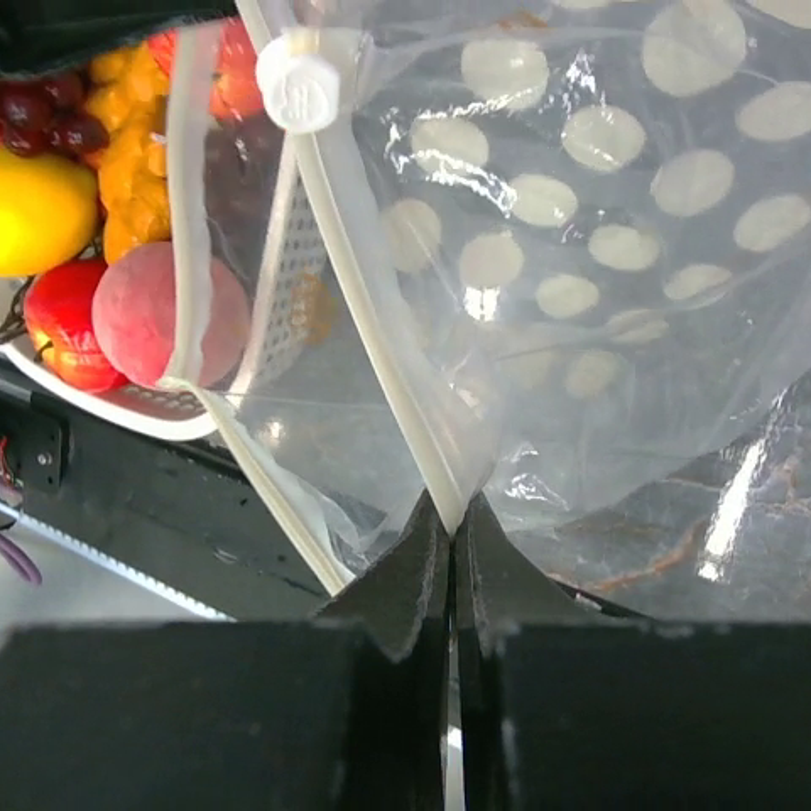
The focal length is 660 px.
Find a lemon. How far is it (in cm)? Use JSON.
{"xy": [5, 215], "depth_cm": 34.8}
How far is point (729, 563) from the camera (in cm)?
36.8
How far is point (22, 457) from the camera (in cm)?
57.2
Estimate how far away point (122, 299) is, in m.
0.31
